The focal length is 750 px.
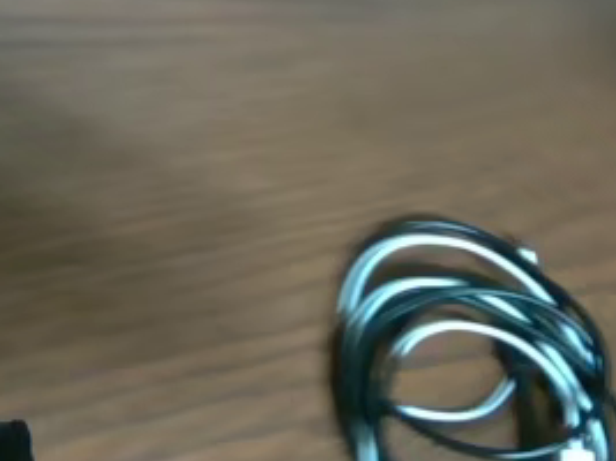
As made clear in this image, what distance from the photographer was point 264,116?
345mm

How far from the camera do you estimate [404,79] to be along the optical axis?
38.4 centimetres

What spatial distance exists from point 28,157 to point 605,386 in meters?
0.25

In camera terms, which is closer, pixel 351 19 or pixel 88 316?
pixel 88 316

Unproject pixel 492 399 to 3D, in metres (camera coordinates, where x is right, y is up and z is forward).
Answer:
(0.080, -0.073, 0.322)

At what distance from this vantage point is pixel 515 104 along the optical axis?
15.95 inches

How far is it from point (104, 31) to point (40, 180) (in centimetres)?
7.9

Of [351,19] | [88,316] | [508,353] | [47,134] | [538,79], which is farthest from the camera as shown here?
[538,79]

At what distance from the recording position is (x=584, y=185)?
398 mm

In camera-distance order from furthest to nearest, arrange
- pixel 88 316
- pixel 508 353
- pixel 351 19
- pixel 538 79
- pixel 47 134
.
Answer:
pixel 538 79 → pixel 351 19 → pixel 508 353 → pixel 47 134 → pixel 88 316

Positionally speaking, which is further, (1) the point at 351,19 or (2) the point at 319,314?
(1) the point at 351,19

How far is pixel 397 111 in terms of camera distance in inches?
14.70

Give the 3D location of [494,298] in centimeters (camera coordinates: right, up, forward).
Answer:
(8.0, -2.9, 31.7)

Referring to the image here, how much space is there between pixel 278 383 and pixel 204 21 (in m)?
0.17

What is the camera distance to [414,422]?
0.976 feet

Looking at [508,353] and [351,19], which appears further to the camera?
[351,19]

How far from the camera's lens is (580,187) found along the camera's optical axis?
0.40m

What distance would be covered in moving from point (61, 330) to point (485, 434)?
17.6cm

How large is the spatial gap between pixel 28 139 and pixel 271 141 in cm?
10.1

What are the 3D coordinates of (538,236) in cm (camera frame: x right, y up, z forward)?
(11.7, -0.3, 37.2)

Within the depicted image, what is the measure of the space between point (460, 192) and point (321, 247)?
8.3 centimetres

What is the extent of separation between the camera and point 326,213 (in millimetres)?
335

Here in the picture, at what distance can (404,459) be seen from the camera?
0.30 m
